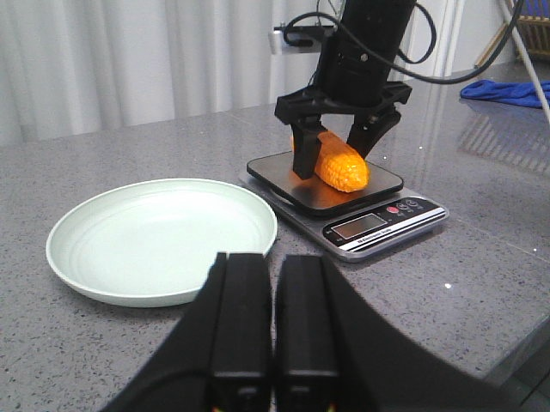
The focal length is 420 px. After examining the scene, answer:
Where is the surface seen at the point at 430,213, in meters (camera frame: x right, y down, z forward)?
(0.154, 0.026, 0.423)

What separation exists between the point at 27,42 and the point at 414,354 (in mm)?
730

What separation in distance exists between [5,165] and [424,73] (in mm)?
989

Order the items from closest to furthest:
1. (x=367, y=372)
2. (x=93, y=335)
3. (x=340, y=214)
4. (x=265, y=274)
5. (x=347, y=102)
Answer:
(x=367, y=372)
(x=265, y=274)
(x=93, y=335)
(x=347, y=102)
(x=340, y=214)

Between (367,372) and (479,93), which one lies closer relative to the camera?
(367,372)

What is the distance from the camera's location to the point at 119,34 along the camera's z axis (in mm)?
696

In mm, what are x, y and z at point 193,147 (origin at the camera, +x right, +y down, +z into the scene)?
(-126, -61, 650)

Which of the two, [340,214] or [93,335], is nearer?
[93,335]

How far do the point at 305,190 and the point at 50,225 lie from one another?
26.3 centimetres

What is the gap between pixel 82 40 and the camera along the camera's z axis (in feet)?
2.14

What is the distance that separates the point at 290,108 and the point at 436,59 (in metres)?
0.91

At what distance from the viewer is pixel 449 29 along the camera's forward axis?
1.10m

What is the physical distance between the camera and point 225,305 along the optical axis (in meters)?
0.09

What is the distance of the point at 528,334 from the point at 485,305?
35 mm

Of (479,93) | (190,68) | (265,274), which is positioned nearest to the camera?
(265,274)

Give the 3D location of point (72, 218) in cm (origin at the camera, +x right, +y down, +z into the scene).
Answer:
(-18.9, 2.9, 39.6)

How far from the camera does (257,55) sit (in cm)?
85.4

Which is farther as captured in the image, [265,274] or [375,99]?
[375,99]

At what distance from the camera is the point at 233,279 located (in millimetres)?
99

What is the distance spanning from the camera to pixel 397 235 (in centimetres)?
38.8

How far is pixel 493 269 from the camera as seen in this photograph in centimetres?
37.2

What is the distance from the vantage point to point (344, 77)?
364 mm

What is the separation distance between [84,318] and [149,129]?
1.550 feet
